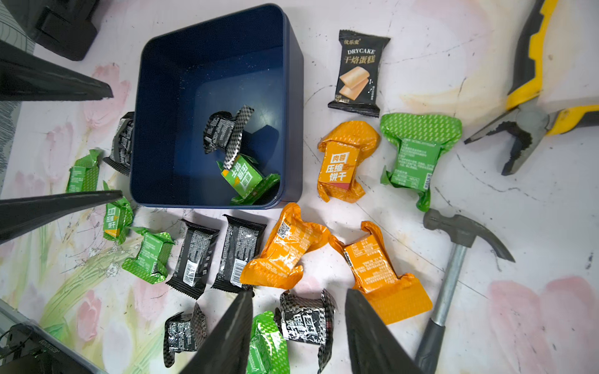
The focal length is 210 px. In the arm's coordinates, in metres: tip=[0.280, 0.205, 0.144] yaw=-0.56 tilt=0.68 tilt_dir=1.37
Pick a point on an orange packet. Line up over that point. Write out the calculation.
Orange packet: at (296, 237)
Going straight down, the gripper lands at: (332, 257)
Offset right in the picture ≈ -0.032 m
Offset up in the picture ≈ 0.020 m
Picture right, in the arm's axes = (cos(yaw), sin(yaw)) = (cos(-0.56), sin(-0.56)) = (0.847, -0.531)
Picture up, in the arm's axes = (-sin(yaw), cos(yaw)) = (0.531, 0.847)
Move = offset right × picture right + offset up × picture up = -0.032 × (0.847, -0.531) + 0.020 × (0.531, 0.847) = (-0.016, 0.034) m
New position = tip + move = (0.280, 0.205) + (-0.016, 0.034) = (0.264, 0.239) m
Distance to move = √((-0.016)² + 0.034²) = 0.038 m
Lined up before moving (within 0.02 m)? 0.038 ≥ 0.02, so no
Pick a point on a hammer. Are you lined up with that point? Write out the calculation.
Hammer: at (462, 229)
Going straight down, the gripper lands at: (332, 257)
Offset right in the picture ≈ 0.110 m
Offset up in the picture ≈ 0.029 m
Picture right, in the arm's axes = (cos(yaw), sin(yaw)) = (cos(-0.56), sin(-0.56)) = (0.847, -0.531)
Picture up, in the arm's axes = (-sin(yaw), cos(yaw)) = (0.531, 0.847)
Move = offset right × picture right + offset up × picture up = 0.110 × (0.847, -0.531) + 0.029 × (0.531, 0.847) = (0.109, -0.034) m
New position = tip + move = (0.280, 0.205) + (0.109, -0.034) = (0.389, 0.171) m
Distance to move = √(0.109² + (-0.034)²) = 0.114 m
Lined up (within 0.02 m)? 0.114 ≥ 0.02, so no
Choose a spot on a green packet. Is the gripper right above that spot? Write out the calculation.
Green packet: at (146, 266)
Going straight down, the gripper lands at: (332, 257)
Offset right in the picture ≈ -0.235 m
Offset up in the picture ≈ -0.020 m
Picture right, in the arm's axes = (cos(yaw), sin(yaw)) = (cos(-0.56), sin(-0.56)) = (0.847, -0.531)
Picture up, in the arm's axes = (-sin(yaw), cos(yaw)) = (0.531, 0.847)
Move = offset right × picture right + offset up × picture up = -0.235 × (0.847, -0.531) + (-0.020) × (0.531, 0.847) = (-0.210, 0.108) m
New position = tip + move = (0.280, 0.205) + (-0.210, 0.108) = (0.070, 0.313) m
Distance to move = √((-0.210)² + 0.108²) = 0.236 m
Lined up (within 0.02 m)? 0.236 ≥ 0.02, so no
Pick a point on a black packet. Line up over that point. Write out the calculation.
Black packet: at (362, 47)
Going straight down, the gripper lands at: (332, 257)
Offset right in the picture ≈ 0.039 m
Offset up in the picture ≈ 0.200 m
Picture right, in the arm's axes = (cos(yaw), sin(yaw)) = (cos(-0.56), sin(-0.56)) = (0.847, -0.531)
Picture up, in the arm's axes = (-sin(yaw), cos(yaw)) = (0.531, 0.847)
Move = offset right × picture right + offset up × picture up = 0.039 × (0.847, -0.531) + 0.200 × (0.531, 0.847) = (0.139, 0.149) m
New position = tip + move = (0.280, 0.205) + (0.139, 0.149) = (0.419, 0.354) m
Distance to move = √(0.139² + 0.149²) = 0.204 m
Lined up before moving (within 0.02 m)? 0.204 ≥ 0.02, so no
